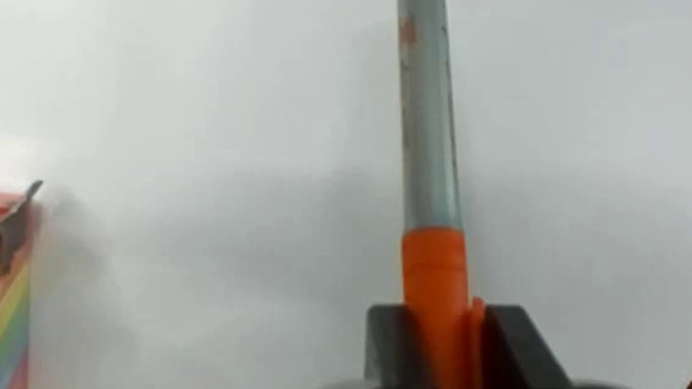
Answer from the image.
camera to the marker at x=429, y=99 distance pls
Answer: about 194 millimeters
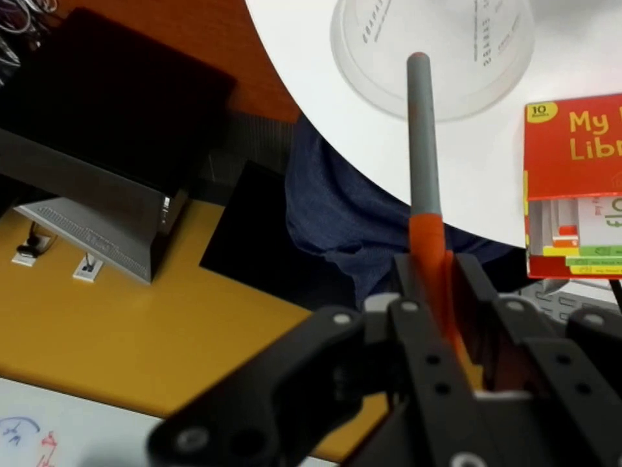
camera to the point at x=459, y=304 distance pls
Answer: about 149 millimeters
